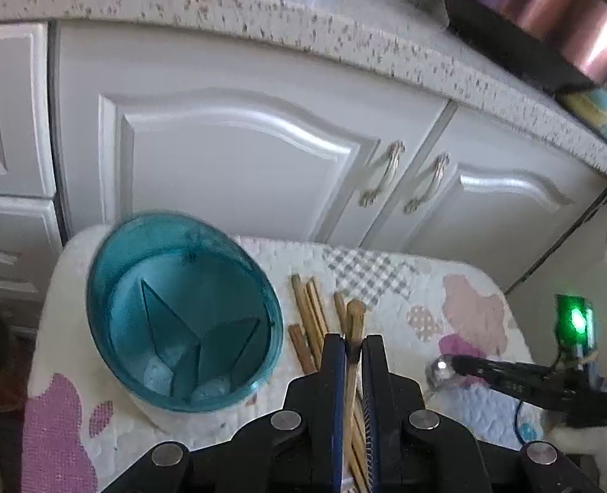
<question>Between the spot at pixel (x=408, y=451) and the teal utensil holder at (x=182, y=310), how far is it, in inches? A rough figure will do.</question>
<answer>8</answer>
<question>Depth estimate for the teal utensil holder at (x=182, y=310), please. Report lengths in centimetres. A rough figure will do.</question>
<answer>26</answer>
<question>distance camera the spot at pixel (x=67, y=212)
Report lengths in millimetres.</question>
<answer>435</answer>
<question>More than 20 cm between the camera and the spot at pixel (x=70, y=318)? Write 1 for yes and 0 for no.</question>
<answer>1</answer>
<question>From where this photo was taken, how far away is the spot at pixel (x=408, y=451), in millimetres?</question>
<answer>71</answer>
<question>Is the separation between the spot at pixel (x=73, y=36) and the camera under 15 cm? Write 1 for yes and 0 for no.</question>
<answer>0</answer>
